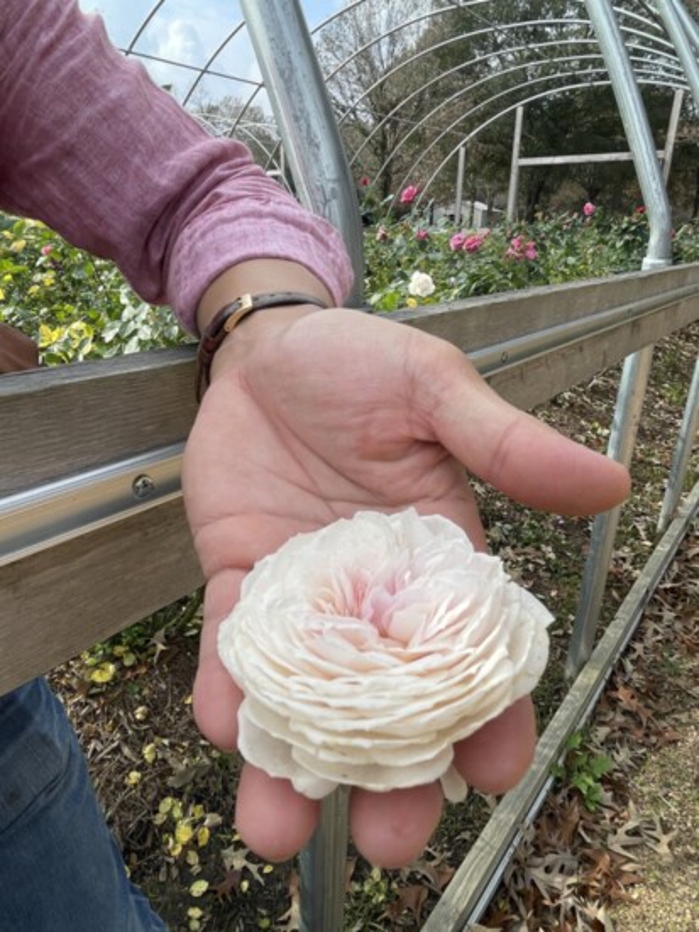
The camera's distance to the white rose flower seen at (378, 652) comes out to 30.3 centimeters.
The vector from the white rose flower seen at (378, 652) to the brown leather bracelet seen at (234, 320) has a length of 17.0 centimeters.
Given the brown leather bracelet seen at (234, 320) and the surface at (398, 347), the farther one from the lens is the brown leather bracelet seen at (234, 320).
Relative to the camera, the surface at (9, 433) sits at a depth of 31.7 centimeters.
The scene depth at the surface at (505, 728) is 31.3 centimeters.
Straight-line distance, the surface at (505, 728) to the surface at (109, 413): 17.4 centimeters.
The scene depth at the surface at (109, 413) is 34.9 centimeters.
